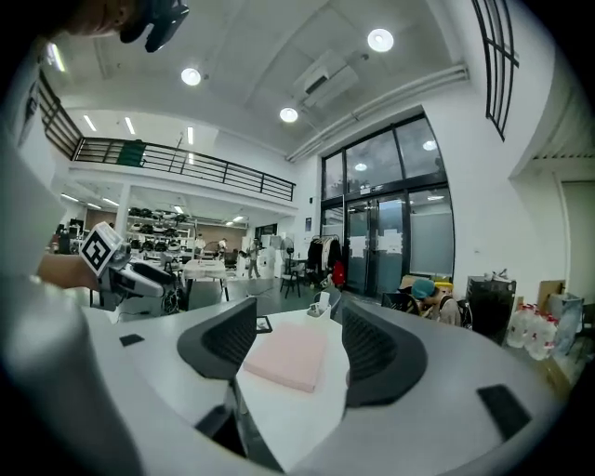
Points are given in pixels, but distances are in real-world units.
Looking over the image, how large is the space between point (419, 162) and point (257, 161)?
490.4 centimetres

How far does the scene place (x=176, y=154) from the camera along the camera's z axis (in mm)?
3078

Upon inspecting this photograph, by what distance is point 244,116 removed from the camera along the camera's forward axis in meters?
4.074

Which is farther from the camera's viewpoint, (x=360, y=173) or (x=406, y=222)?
(x=360, y=173)

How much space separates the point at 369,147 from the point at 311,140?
73.65 inches

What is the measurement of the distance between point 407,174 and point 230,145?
5.331 m

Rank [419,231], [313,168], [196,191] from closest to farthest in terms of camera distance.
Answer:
1. [419,231]
2. [196,191]
3. [313,168]

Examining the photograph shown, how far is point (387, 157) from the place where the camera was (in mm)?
2988

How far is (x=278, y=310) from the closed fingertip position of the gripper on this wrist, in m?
2.707

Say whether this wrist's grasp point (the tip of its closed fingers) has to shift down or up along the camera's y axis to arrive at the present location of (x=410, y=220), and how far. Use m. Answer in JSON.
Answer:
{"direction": "up", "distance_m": 0.315}

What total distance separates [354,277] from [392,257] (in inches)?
44.34

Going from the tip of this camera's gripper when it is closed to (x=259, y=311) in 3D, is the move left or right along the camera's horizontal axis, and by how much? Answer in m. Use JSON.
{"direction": "left", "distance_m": 0.670}

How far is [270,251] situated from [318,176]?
3364 millimetres

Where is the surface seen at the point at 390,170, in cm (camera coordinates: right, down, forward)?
(228.2, -154.3, 293.0)

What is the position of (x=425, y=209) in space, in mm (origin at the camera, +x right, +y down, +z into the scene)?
(2625, -482, 2275)

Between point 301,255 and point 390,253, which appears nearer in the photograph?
point 390,253

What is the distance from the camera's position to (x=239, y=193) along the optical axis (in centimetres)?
397.3

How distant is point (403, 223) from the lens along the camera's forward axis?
103.11 inches

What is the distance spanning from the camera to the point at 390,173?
2.905 meters

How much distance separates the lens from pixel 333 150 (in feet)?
14.145

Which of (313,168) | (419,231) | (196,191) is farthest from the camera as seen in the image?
(313,168)

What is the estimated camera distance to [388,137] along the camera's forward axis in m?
2.934

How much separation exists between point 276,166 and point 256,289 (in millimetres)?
4409

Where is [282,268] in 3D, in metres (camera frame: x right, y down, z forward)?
(-0.540, 1.240, 4.844)

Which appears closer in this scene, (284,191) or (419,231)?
(419,231)

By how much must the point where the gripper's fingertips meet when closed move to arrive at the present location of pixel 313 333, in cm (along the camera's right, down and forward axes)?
(8.9, 45.1, 50.9)

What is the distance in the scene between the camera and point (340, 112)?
11.643ft
